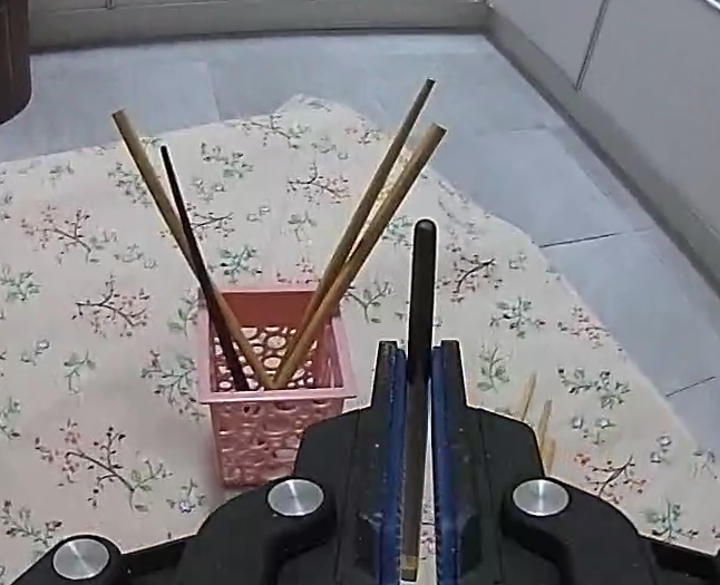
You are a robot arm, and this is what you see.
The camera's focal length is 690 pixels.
Checking: how far is point [709, 65] from my camera right now? Answer: 872 millimetres
what depth is point [713, 416] at Answer: 809 millimetres
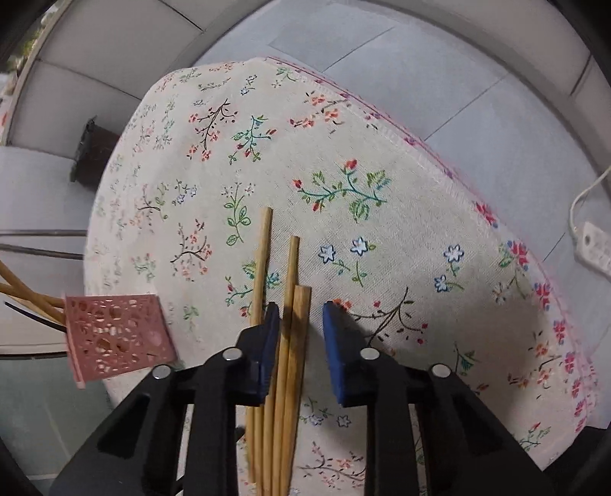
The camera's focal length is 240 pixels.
Checking: how far is point [122, 177] from my camera right now? Answer: 256 millimetres
what depth is point [443, 162] at Answer: 105 millimetres
